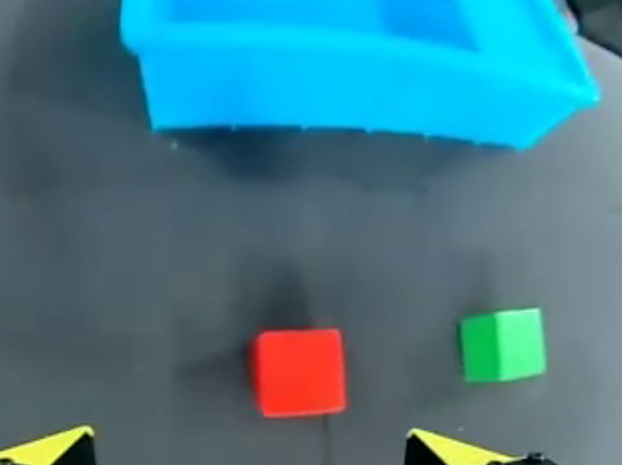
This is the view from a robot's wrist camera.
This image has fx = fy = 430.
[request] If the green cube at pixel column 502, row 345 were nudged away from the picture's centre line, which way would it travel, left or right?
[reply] right
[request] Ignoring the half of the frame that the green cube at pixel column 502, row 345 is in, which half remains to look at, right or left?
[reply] left
